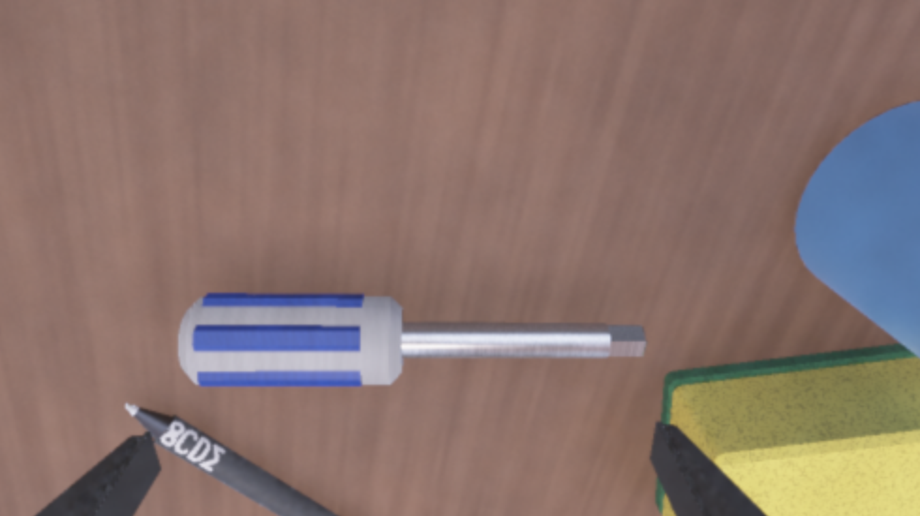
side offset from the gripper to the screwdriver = Left by 1.2 centimeters
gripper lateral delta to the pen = Left by 4.6 centimeters
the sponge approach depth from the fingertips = 1.9 centimeters
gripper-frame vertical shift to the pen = Down by 6.0 centimeters
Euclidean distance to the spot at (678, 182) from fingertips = 9.5 centimeters
